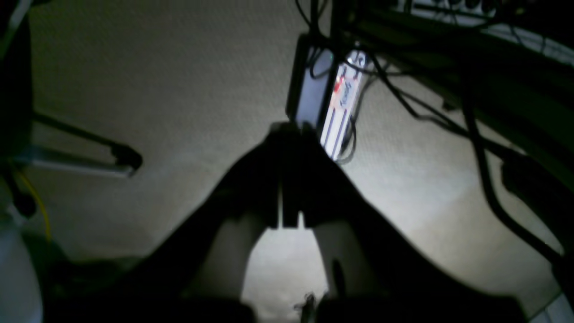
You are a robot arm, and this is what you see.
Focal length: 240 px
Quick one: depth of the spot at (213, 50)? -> Roughly 56.8 centimetres from the viewpoint.
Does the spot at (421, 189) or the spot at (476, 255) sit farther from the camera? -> The spot at (476, 255) sits farther back.
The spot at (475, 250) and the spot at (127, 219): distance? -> Best guess: 149.5 centimetres.
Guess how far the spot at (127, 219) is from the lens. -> That's 86.6 centimetres.
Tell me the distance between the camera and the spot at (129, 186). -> The camera is 78.2 centimetres from the spot at (129, 186).
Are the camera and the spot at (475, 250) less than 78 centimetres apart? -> No.
